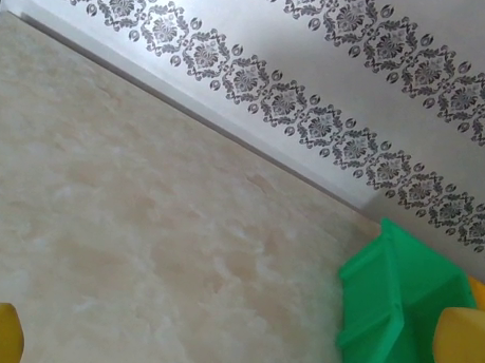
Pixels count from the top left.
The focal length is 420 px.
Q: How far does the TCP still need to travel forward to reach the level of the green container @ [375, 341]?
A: ~7.4 in
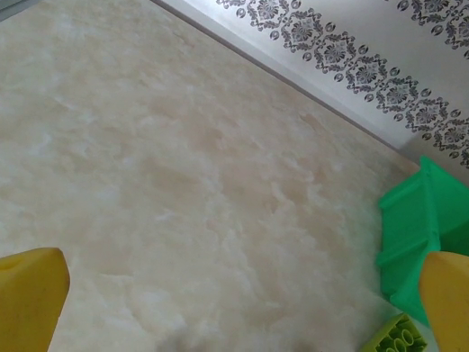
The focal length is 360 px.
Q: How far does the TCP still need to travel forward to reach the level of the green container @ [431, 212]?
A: ~8.8 in
